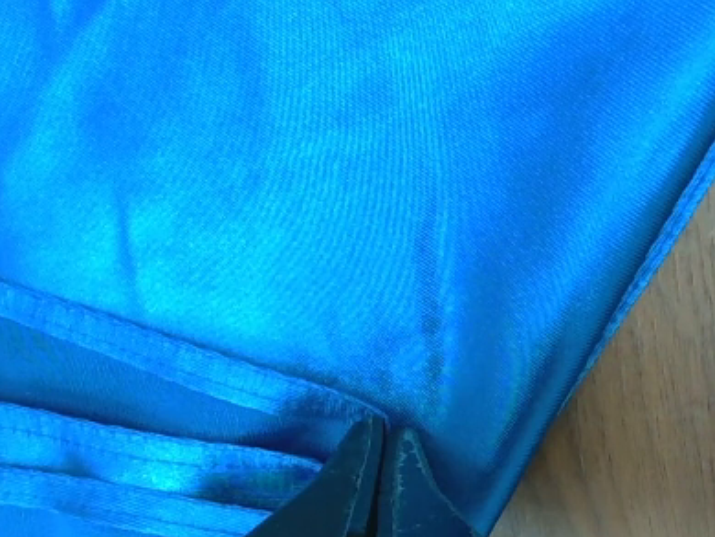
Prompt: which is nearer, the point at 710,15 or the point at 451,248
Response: the point at 710,15

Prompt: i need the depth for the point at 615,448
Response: 13.6 centimetres

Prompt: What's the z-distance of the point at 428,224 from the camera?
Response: 13.3 centimetres

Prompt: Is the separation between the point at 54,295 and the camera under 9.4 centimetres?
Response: no

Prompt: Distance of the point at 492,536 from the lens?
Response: 14.8 centimetres

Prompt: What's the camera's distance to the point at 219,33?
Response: 14.0 centimetres

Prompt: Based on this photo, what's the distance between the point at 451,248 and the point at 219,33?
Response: 6.0 centimetres

